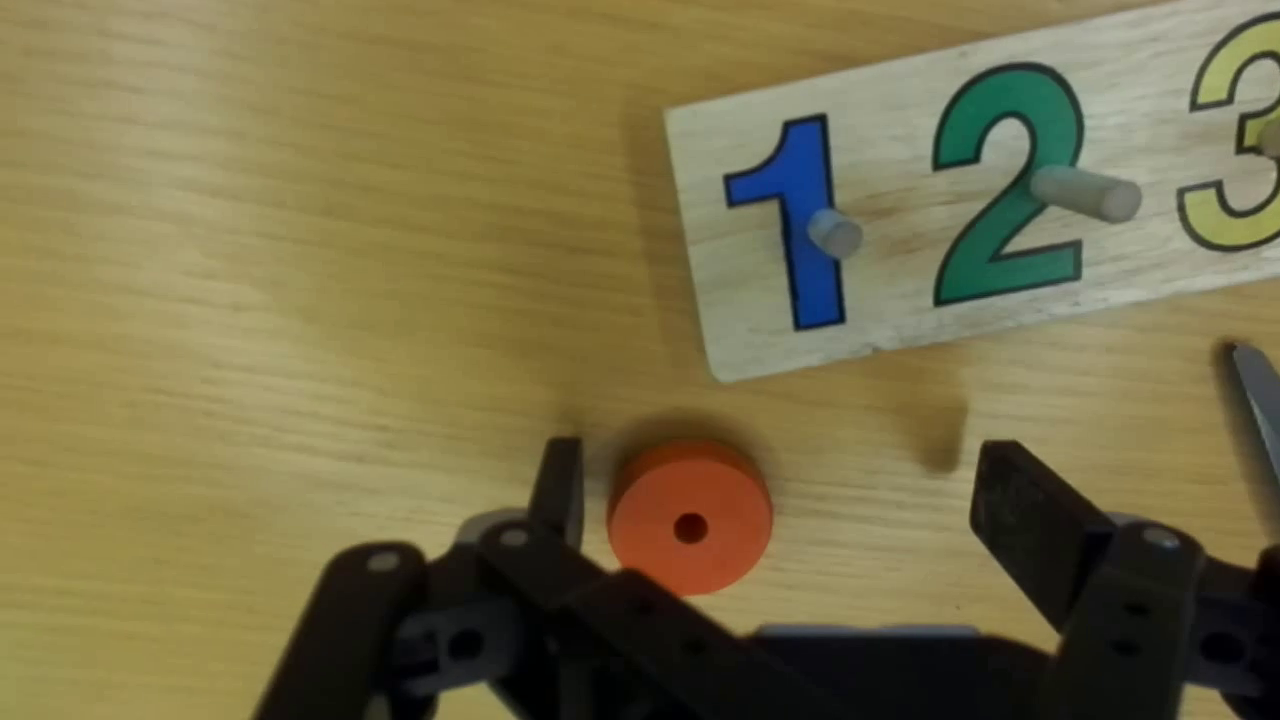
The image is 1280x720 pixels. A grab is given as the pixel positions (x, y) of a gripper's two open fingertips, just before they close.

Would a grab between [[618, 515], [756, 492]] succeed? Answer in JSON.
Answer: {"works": false, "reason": "too_narrow"}

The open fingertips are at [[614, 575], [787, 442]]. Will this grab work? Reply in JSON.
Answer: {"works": true}

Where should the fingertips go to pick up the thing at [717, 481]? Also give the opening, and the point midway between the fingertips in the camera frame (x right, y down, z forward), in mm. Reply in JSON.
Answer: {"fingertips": [[561, 522], [814, 485]], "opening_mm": 58, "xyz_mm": [10, 31, 166]}

